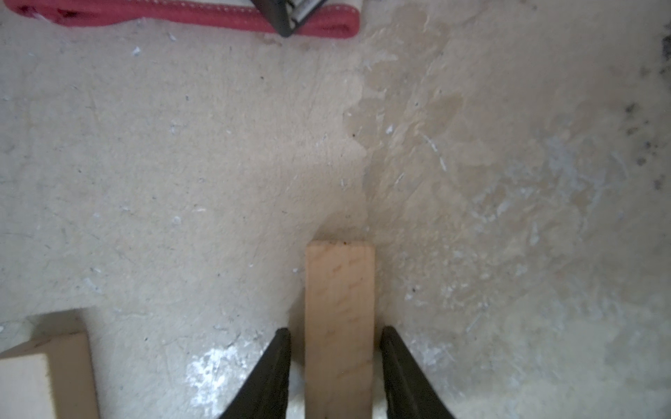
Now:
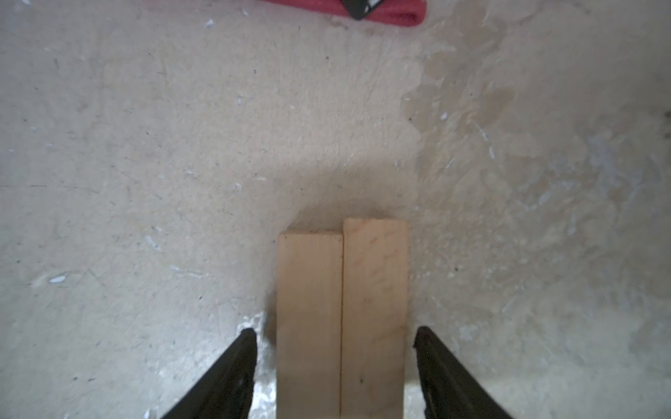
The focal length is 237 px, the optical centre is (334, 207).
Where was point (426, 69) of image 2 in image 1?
[367, 81]
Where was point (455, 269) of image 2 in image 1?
[413, 290]
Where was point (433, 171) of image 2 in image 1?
[382, 188]
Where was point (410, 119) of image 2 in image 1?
[354, 136]
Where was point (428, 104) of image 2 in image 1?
[371, 118]
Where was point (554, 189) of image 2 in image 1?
[512, 197]
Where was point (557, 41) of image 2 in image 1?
[504, 40]
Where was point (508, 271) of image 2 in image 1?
[469, 288]
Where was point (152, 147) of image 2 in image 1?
[86, 185]
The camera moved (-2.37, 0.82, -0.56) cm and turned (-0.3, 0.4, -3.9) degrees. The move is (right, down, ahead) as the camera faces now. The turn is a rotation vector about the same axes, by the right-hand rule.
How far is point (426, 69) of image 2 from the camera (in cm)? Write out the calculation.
Match in image 1: (367, 81)
Lens distortion: small, but non-square pixels can throw off triangulation
Estimated depth ~ 10.2 cm
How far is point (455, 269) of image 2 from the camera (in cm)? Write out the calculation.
Match in image 1: (413, 290)
Lens distortion: small
Corrected for the turn = (413, 290) rotated by (0.3, -0.4, 3.9) degrees = (405, 294)
Disparity in x = 405 - 455 = -50 px
Pixels from centre = 405 - 334 = 71 px
Depth = (focal length * move right - pixels from centre * move ahead) / disparity = (237 * (-2.37) - 71 * (-0.56)) / (-50) = (-561.69 - (-39.76)) / (-50) = -521.93 / (-50) = 10.4 cm
